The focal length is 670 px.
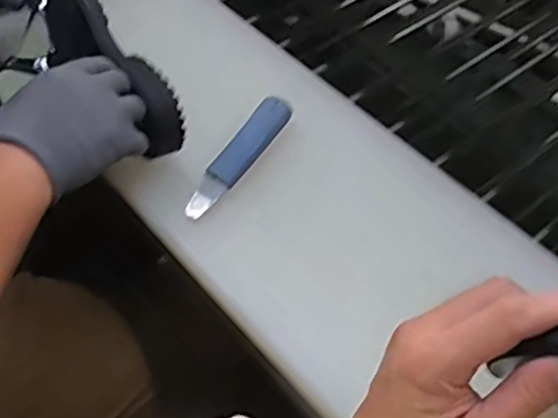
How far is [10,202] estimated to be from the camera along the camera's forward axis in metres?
0.440

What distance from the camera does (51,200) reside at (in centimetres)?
46.7

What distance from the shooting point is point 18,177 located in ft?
1.458

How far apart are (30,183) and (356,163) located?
1.044 ft

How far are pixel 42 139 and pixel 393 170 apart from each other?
0.340m

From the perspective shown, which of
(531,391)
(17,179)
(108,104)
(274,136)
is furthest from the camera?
(274,136)

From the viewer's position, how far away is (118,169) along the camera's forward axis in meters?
0.554

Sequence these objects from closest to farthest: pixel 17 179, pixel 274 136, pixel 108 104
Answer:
pixel 17 179 → pixel 108 104 → pixel 274 136

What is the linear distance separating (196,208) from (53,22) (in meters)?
0.222

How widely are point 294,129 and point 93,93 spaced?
0.680ft

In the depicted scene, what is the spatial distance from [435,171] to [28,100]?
39.5 centimetres

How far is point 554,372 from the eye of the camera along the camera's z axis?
30.4 cm

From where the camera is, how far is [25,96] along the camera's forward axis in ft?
1.599

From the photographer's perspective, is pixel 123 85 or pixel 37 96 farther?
pixel 123 85

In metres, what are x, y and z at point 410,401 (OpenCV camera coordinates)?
(0.063, 0.093, 0.323)

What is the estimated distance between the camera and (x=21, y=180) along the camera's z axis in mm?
446

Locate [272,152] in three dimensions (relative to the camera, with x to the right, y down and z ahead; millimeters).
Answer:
(-6, -53, 631)

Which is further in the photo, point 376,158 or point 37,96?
point 376,158

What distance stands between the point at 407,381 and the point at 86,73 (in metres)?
0.347

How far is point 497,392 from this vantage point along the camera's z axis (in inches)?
12.73

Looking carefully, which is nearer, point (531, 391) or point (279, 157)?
point (531, 391)

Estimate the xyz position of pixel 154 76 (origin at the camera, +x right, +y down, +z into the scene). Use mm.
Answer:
(-108, -115, 576)

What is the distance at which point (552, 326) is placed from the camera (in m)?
0.310
